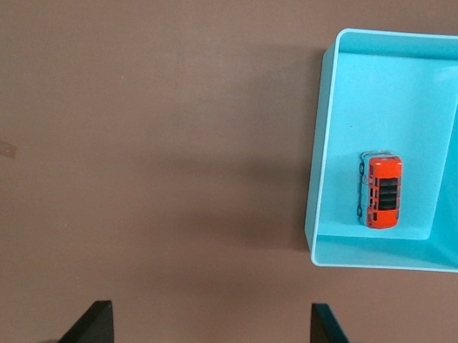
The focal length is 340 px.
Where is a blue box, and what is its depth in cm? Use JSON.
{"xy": [322, 153], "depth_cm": 44.7}
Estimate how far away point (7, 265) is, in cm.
59.1
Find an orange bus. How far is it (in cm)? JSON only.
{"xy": [383, 193], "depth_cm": 50.7}
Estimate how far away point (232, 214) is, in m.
0.570
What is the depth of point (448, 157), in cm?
54.1
